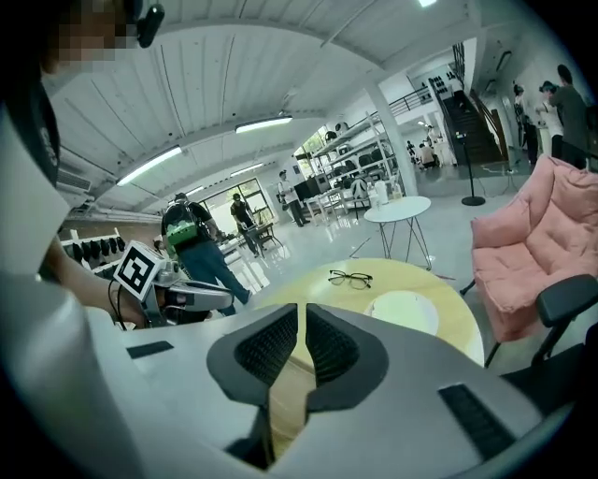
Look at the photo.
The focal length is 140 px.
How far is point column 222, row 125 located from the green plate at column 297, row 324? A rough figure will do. No green plate visible
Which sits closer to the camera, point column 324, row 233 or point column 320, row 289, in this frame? Point column 320, row 289
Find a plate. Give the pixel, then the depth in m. column 402, row 312, 0.2m
